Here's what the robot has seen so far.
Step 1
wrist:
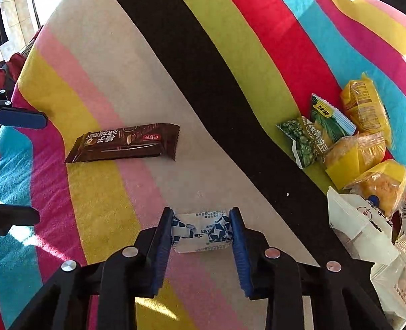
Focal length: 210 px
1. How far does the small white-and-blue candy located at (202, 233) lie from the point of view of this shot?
4.3 in
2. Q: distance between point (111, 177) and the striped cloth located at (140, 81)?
3.3 in
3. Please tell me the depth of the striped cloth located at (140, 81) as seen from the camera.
6.4 in
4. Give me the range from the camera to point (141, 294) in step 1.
2.6 in
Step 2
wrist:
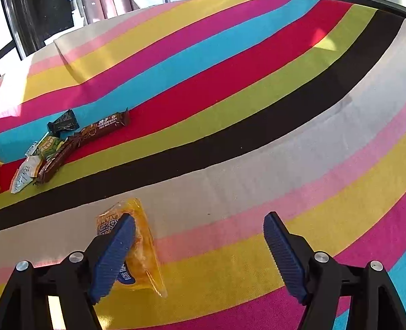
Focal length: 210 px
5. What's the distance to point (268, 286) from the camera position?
4.6 in
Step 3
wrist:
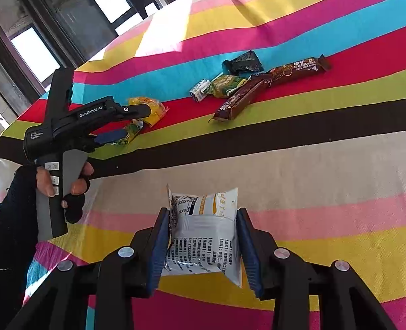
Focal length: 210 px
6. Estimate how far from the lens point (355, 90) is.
6.8 in
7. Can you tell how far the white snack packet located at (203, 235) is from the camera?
4.2 in
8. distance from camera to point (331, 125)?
6.4 in
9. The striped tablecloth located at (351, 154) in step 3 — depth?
5.3 in
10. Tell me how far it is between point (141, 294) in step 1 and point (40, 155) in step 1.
7.4 in
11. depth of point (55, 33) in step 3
24.5 in
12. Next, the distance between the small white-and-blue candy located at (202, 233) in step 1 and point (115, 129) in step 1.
4.7 in
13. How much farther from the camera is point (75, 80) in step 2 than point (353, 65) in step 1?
5.0 in
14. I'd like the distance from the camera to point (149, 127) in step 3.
13.2 in
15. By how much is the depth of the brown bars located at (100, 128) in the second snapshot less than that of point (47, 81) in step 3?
74.2 in
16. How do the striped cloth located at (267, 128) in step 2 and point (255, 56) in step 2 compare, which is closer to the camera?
the striped cloth located at (267, 128) in step 2
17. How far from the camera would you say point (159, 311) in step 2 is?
4.5 in
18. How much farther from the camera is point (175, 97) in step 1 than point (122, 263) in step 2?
3.2 in
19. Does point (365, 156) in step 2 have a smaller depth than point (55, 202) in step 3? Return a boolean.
true
